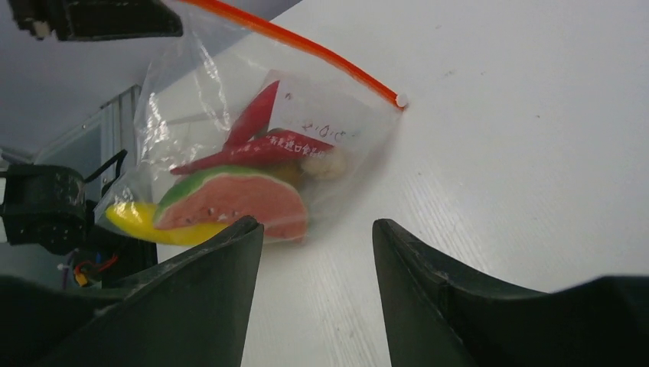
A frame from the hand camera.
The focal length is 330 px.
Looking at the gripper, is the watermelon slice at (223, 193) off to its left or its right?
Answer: left
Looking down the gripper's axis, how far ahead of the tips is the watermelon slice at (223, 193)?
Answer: about 8.3 cm
